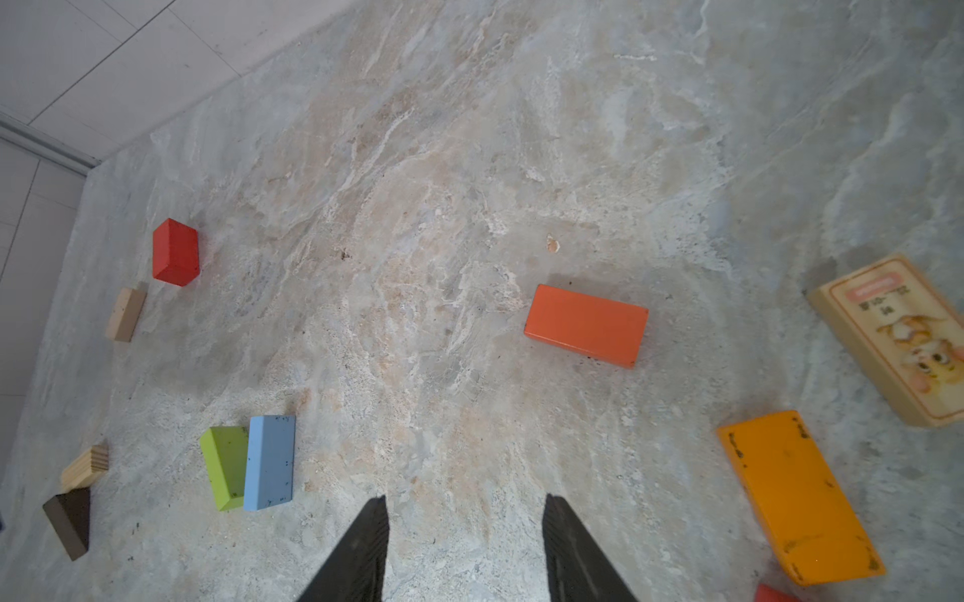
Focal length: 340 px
the depth at the orange-red block located at (x=586, y=324) (millimeters)?
Answer:
Roughly 184mm
What does the orange-red block located at (x=586, y=324) measure lengthwise (millimeters)?
Answer:
Roughly 60mm
Camera distance of the orange block located at (x=799, y=498) (millimeters)?
Answer:
Roughly 136mm
Report the point-to-point distance between the orange block located at (x=799, y=498) and the orange-red block located at (x=586, y=324). Answer in millimeters.
Answer:
Roughly 106mm
What's the actual width across the orange-red block located at (x=586, y=324) (millimeters)?
Answer:
Roughly 30mm
